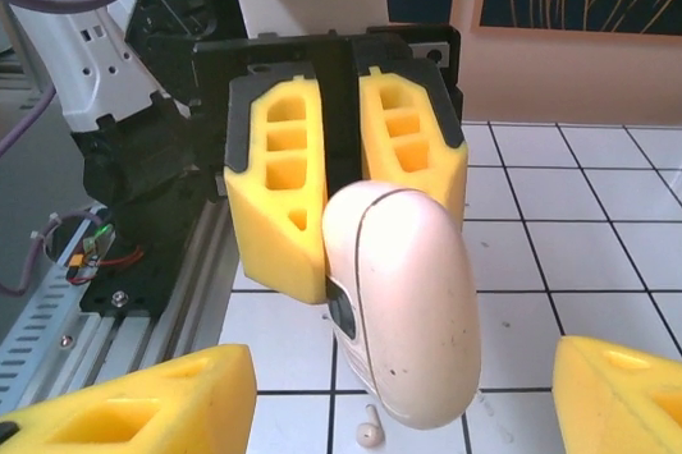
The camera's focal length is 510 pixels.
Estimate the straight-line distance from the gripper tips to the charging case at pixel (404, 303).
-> 0.011 m
